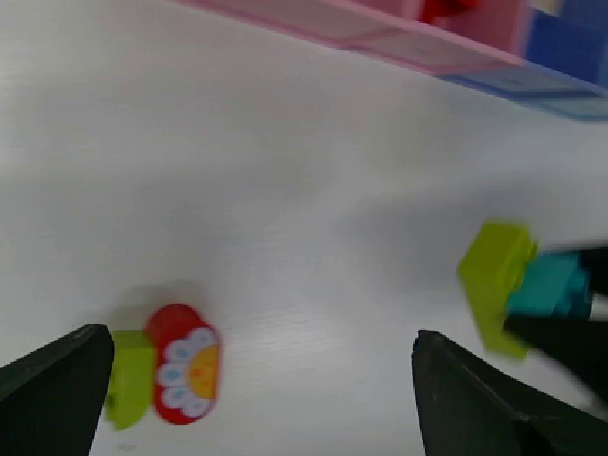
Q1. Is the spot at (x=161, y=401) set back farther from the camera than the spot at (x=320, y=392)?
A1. Nope.

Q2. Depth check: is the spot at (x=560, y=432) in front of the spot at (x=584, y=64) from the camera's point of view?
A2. Yep.

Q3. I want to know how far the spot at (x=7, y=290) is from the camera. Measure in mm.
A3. 282 mm.

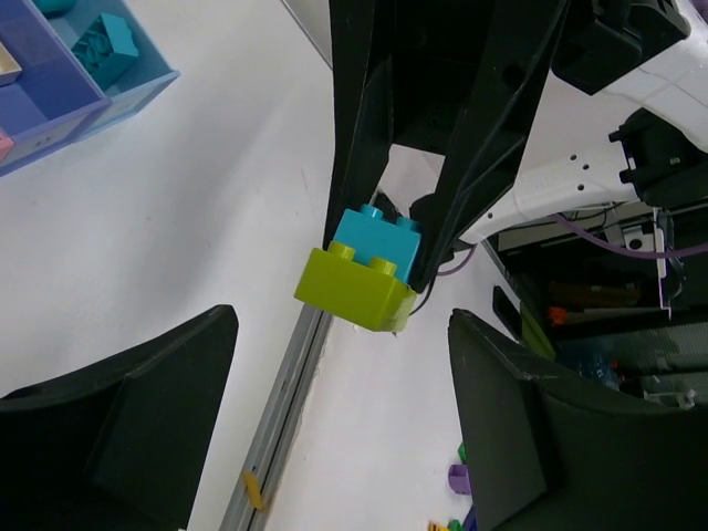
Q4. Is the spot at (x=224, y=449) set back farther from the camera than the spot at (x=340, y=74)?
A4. Yep.

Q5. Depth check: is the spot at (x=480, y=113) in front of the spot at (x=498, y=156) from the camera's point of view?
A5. Yep.

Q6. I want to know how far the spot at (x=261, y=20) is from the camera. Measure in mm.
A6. 581 mm.

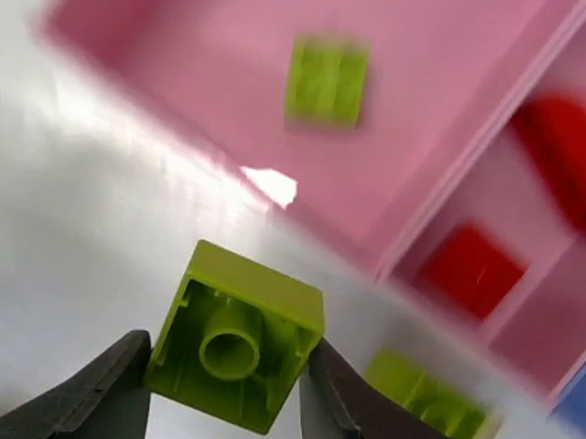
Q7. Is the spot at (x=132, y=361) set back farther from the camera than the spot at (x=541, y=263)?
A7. Nope.

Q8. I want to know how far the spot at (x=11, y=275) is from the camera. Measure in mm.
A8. 271 mm.

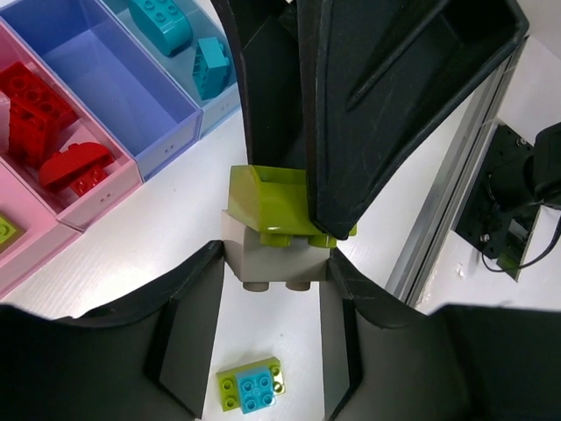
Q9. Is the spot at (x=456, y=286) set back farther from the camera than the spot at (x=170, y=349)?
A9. Yep.

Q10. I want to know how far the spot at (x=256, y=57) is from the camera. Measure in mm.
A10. 138 mm.

